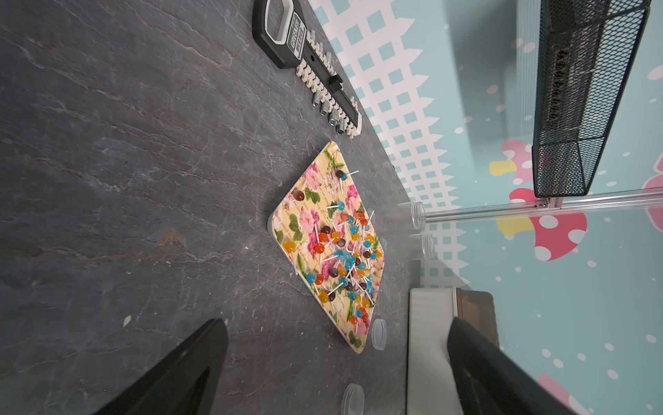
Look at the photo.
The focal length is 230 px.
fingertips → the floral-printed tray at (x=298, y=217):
24 cm.
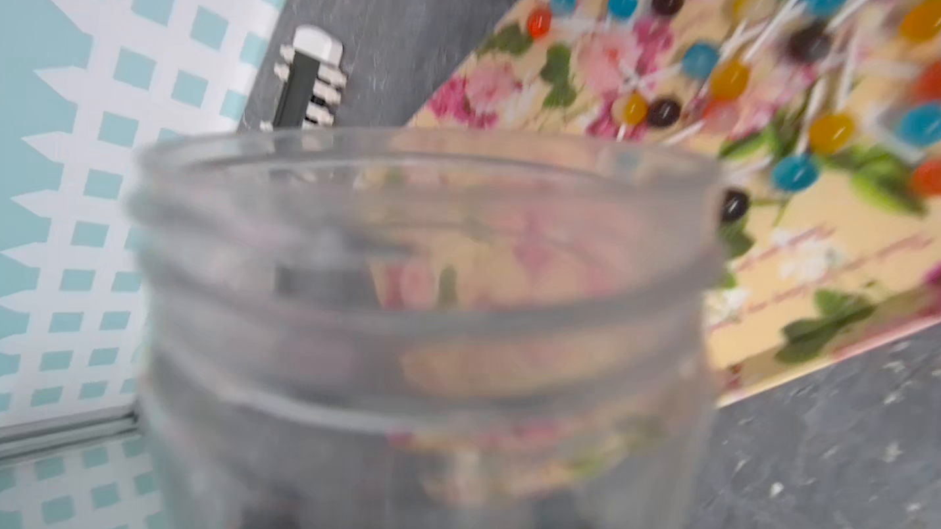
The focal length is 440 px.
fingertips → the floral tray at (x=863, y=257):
19 cm.
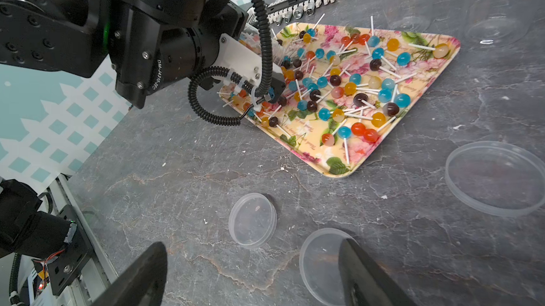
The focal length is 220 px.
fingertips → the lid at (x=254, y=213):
16 cm.
